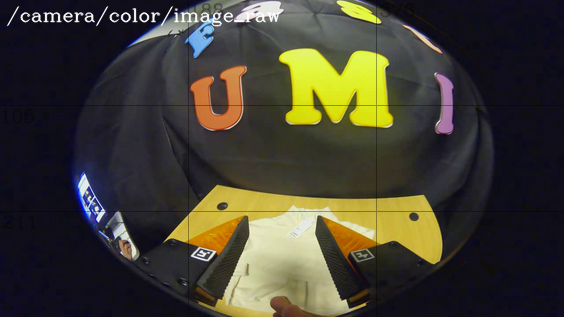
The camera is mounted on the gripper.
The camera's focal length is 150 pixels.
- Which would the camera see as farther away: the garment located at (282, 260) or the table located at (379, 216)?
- the table
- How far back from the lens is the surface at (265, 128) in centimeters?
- 52cm
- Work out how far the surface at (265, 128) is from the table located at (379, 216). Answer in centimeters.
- 61cm
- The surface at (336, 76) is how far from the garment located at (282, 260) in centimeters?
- 69cm
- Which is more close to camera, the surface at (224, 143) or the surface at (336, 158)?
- the surface at (336, 158)
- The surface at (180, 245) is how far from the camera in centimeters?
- 6cm
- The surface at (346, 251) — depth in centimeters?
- 7cm
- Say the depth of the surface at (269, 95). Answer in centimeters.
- 46cm
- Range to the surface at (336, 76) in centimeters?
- 36cm
